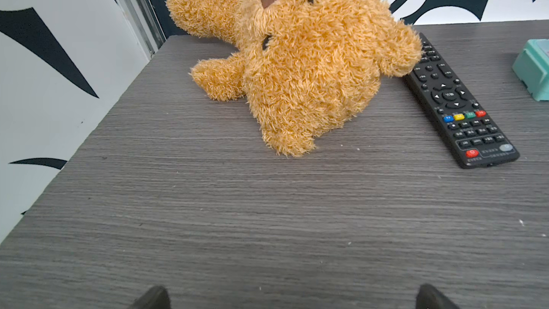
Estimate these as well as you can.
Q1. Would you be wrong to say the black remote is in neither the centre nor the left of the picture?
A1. no

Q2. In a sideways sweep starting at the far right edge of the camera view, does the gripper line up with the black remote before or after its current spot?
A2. before

